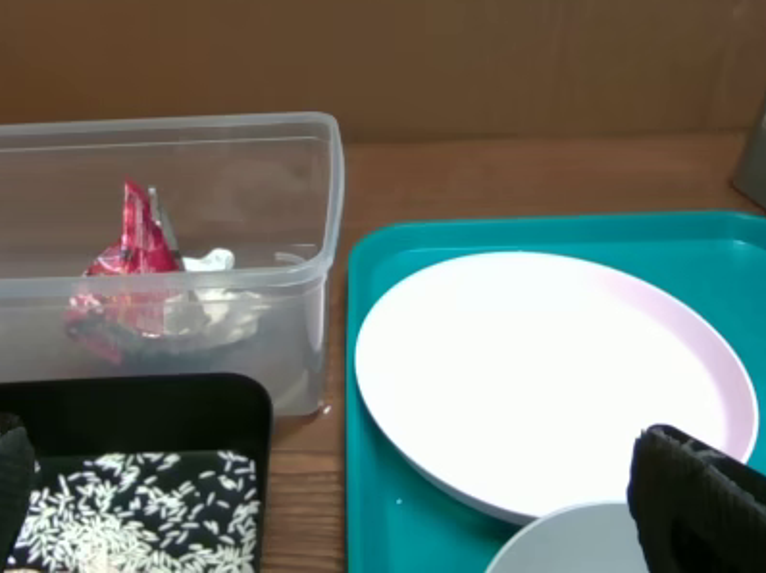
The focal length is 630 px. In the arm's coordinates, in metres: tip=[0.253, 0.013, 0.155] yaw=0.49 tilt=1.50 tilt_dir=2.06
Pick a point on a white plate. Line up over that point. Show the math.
White plate: pixel (532, 352)
Spot straight below the gripper: below the picture
Offset right in the picture ≈ 0.102 m
Offset up in the picture ≈ 0.195 m
Picture right, in the arm's axes = (cos(yaw), sin(yaw)) = (cos(0.49), sin(0.49)) = (0.882, 0.471)
Picture up, in the arm's axes = (-sin(yaw), cos(yaw)) = (-0.471, 0.882)
Move = offset right × picture right + offset up × picture up = 0.102 × (0.882, 0.471) + 0.195 × (-0.471, 0.882) = (-0.002, 0.220) m
Target = tip + move = (0.253, 0.013) + (-0.002, 0.220) = (0.251, 0.233) m
Length of the move = √((-0.002)² + 0.220²) = 0.220 m
Already lined up (within 0.02 m)? 0.220 ≥ 0.02, so no
